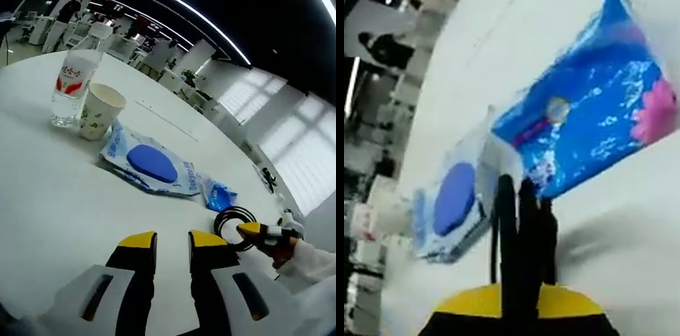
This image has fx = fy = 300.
Prompt: Where along the depth axis is the spot at pixel 405,222, counting from the camera?
Response: 41.0 cm

Prompt: Where along the depth axis is the spot at pixel 459,220, counting from the camera?
Response: 30.6 cm

Prompt: Where along the depth axis is the spot at pixel 410,327, counting from the camera?
Response: 40.3 cm

